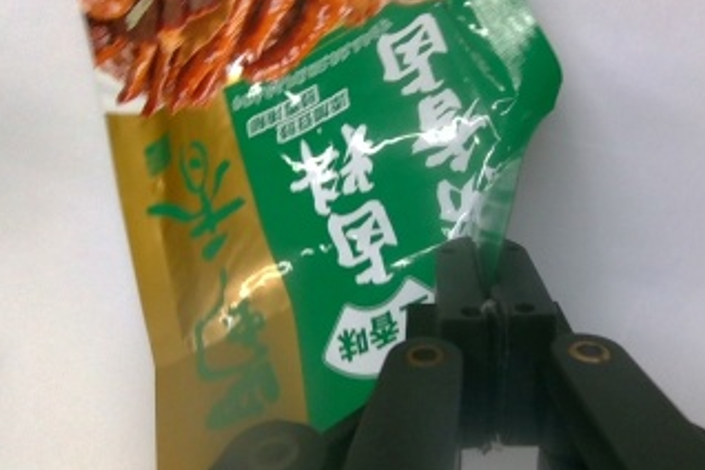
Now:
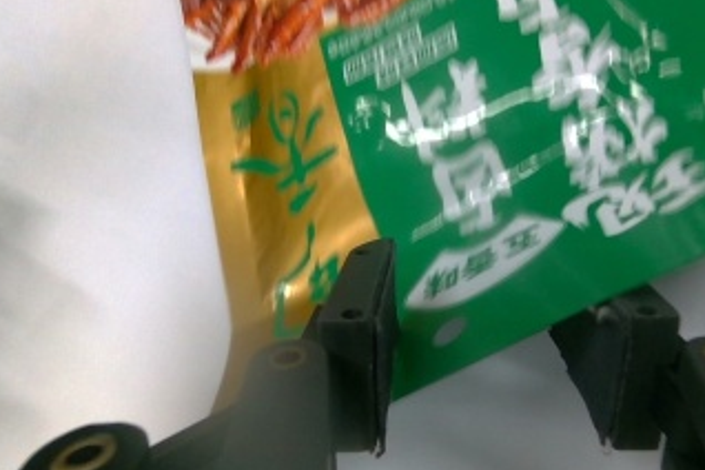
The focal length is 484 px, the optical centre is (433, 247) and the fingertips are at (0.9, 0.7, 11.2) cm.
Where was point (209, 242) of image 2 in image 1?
[128, 282]
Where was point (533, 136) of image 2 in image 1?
[413, 195]
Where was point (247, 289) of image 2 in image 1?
[168, 327]
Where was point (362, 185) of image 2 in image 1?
[267, 236]
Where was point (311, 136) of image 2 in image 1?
[220, 186]
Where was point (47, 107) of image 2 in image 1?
out of view
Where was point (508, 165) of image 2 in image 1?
[394, 221]
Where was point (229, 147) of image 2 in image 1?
[144, 191]
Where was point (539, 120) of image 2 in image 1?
[418, 180]
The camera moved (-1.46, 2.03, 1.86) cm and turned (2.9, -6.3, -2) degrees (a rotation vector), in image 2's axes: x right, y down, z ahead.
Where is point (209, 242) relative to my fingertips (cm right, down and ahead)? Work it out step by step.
Match in image 1: (128, 282)
Lens distortion: small
Without the rotation = (128, 282) rotated by (-2.9, 6.3, 2) degrees = (195, 295)
Disparity in y = 295 - 242 = 53 px
Pixels from centre = 295 - 247 = 48 px
Depth = (focal length * move down - pixels from centre * move ahead) / disparity = (484 * 2.03 - 48 * 1.86) / 53 = (982.52 - 89.28) / 53 = 893.24 / 53 = 16.9 cm
Right of the camera = (x - centre x) * depth / focal length = (209 - 433) * 16.9 / 484 = -7.8 cm
Down from the camera = (y - centre y) * depth / focal length = (242 - 247) * 16.9 / 484 = -0.2 cm
From the fingertips = (right, down, depth) - fingertips = (-7.8, -0.2, 16.9) - (0.9, 0.7, 11.2) = (-8.7, -0.9, 5.7) cm
Would the fingertips close on that exact spot? no
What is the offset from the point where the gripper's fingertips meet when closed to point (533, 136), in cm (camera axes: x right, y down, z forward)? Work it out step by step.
Match in image 1: (413, 195)
Lens distortion: small
Without the rotation = (413, 195) rotated by (-2.9, 6.3, 2) degrees = (468, 220)
Disparity in y = 220 - 136 = 84 px
Pixels from centre = 220 - 247 = -27 px
Depth = (focal length * move down - pixels from centre * move ahead) / disparity = (484 * 2.03 - (-27) * 1.86) / 84 = (982.52 - (-50.22)) / 84 = 1032.74 / 84 = 12.3 cm
Right of the camera = (x - centre x) * depth / focal length = (533 - 433) * 12.3 / 484 = 2.5 cm
Down from the camera = (y - centre y) * depth / focal length = (136 - 247) * 12.3 / 484 = -2.8 cm
From the fingertips = (right, down, depth) - fingertips = (2.5, -2.8, 12.3) - (0.9, 0.7, 11.2) = (1.6, -3.5, 1.1) cm
Would the fingertips close on that exact spot? no
